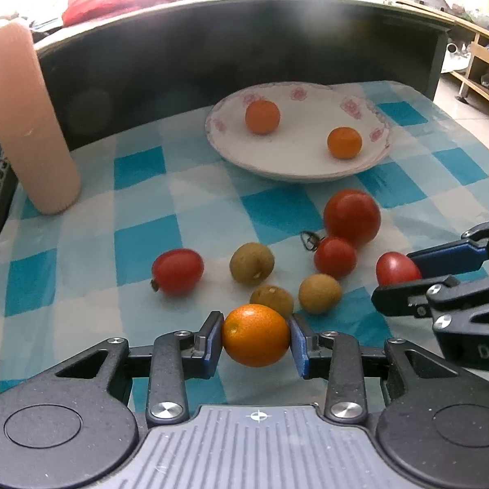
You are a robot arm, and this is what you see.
nearer to lens (the plate at (x=294, y=153) / the yellow-green fruit at (x=319, y=293)) = The yellow-green fruit.
the red tomato at (x=178, y=269) aperture needed = 3 centimetres.
the yellow-green fruit at (x=319, y=293) aperture needed = 3 centimetres.
nearer to lens (the small orange at (x=255, y=332) / the red tomato at (x=178, y=269)) = The small orange.
